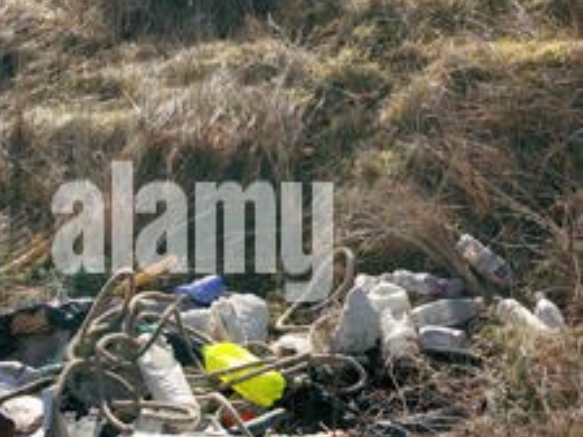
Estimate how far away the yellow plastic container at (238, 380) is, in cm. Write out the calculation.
Endpoints: (203, 345), (280, 400)
Physical size ≈ 33.3 cm
Apparent size = √((280 − 203)² + (400 − 345)²) = 95 px
Focal length ≈ 1090 px
Distance from the camera = focal length × physical size / apparent size = 1090 × 33.3 / 95 = 382.1 cm
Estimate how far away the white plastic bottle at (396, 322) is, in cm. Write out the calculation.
Endpoints: (386, 281), (402, 360)
Physical size ≈ 30.2 cm
Apparent size = √((402 − 386)² + (360 − 281)²) = 81 px
Distance from the camera = focal length × physical size / apparent size = 1090 × 30.2 / 81 = 406.4 cm
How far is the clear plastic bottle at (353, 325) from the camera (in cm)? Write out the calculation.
Endpoints: (363, 287), (346, 355)
Physical size ≈ 26.0 cm
Apparent size = √((363 − 346)² + (355 − 287)²) = 70 px
Distance from the camera = focal length × physical size / apparent size = 1090 × 26.0 / 70 = 404.9 cm
